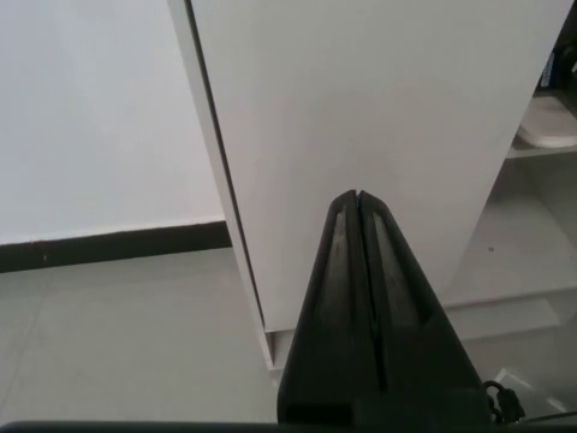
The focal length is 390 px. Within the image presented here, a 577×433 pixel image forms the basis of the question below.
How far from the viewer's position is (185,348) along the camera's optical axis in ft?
2.23

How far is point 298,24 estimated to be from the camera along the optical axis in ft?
0.81

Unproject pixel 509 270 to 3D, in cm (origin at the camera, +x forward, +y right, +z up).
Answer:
(58.4, 34.7, -8.4)

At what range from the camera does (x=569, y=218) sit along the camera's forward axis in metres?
0.60

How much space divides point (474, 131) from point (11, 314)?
81.1 centimetres

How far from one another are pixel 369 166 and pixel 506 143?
0.13 m

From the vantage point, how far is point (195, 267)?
768 mm

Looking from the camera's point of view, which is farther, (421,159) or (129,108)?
(129,108)

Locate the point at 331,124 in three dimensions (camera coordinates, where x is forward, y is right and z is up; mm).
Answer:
(301, 33, 71)

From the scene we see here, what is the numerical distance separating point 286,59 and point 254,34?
0.03 m

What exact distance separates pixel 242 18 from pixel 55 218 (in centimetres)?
62.1

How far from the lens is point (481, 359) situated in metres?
0.64

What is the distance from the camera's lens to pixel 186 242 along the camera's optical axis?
0.77 metres

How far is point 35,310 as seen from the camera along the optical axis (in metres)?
0.74

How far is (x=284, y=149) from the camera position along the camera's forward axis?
12.30 inches

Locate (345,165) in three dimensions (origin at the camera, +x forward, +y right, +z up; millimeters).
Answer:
(332, 49, 44)

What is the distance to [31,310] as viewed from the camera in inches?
29.11

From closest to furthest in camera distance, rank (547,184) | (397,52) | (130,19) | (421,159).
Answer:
(397,52) < (421,159) < (130,19) < (547,184)

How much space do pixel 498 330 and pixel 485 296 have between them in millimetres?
156

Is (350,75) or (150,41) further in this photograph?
(150,41)

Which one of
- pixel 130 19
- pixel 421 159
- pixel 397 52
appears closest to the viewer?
pixel 397 52

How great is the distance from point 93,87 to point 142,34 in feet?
0.35

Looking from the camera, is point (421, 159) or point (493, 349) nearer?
point (421, 159)
